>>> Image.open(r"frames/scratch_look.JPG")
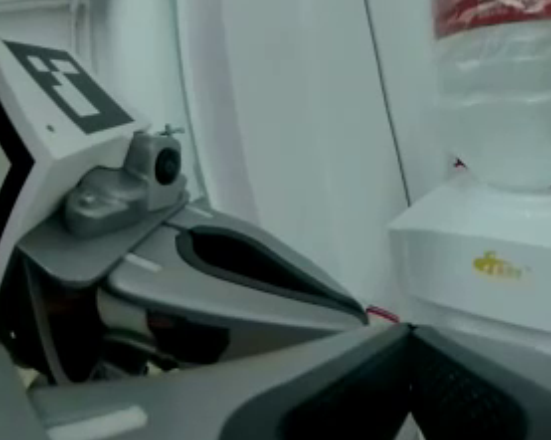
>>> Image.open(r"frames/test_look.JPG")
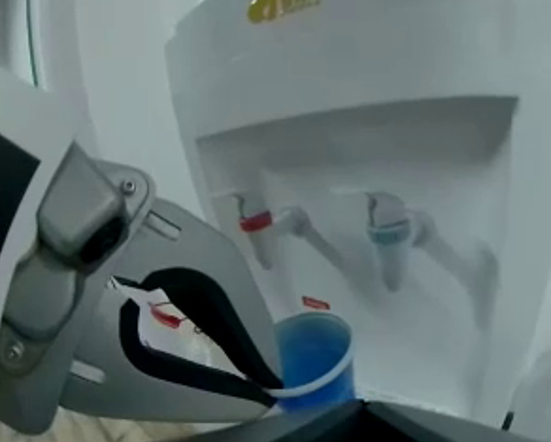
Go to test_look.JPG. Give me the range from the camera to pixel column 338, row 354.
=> 16.6 cm
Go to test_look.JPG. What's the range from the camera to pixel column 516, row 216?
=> 11.2 cm
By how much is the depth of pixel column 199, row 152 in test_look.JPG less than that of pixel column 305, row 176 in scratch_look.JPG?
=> 55.2 cm
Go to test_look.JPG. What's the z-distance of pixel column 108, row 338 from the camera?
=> 10.0 cm
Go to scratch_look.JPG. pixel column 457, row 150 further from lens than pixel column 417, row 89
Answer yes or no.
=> No
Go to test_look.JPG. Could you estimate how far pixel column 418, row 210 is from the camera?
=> 17.4 cm
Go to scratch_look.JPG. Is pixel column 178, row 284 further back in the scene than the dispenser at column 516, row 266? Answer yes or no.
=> No
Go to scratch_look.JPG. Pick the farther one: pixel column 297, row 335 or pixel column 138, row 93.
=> Pixel column 138, row 93
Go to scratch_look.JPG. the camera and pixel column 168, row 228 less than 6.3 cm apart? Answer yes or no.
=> No
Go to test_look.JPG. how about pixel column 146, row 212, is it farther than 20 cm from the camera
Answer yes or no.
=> No
